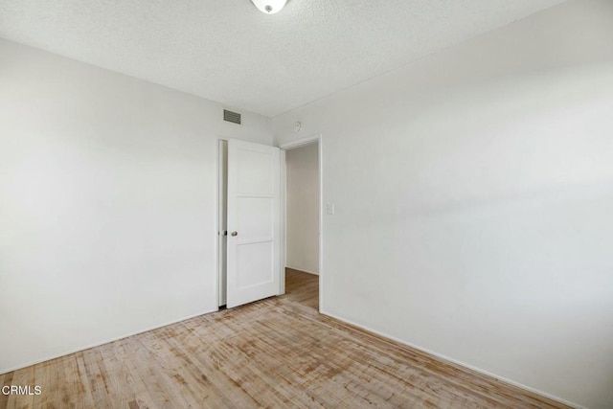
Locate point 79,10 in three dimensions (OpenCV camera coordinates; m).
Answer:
(-1.53, -1.31, 1.71)

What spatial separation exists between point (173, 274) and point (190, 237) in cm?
44

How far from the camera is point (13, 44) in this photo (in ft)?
6.68

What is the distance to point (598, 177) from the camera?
1.56 m

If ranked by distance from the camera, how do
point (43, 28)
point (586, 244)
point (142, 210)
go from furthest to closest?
point (142, 210) > point (43, 28) > point (586, 244)

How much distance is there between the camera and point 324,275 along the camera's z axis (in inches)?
121

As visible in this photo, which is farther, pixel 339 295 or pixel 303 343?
pixel 339 295

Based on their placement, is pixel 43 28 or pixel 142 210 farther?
pixel 142 210

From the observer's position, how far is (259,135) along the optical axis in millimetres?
3648

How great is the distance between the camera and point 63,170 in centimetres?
222

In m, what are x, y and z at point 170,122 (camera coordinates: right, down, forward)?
(-1.51, -0.91, 2.82)

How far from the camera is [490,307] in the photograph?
1.93 m

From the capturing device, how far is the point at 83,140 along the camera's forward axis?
7.59 ft

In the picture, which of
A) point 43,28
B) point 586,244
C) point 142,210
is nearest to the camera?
point 586,244

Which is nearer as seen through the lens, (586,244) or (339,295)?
(586,244)

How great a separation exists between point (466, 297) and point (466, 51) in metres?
1.98

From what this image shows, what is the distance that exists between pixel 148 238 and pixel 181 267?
1.57 feet

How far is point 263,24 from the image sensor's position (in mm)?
1859

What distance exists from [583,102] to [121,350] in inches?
157

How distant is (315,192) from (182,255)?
2.78 metres

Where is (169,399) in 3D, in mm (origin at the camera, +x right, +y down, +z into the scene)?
(-920, 1308, 1702)

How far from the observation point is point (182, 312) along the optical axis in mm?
2879

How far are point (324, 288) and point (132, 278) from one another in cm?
204
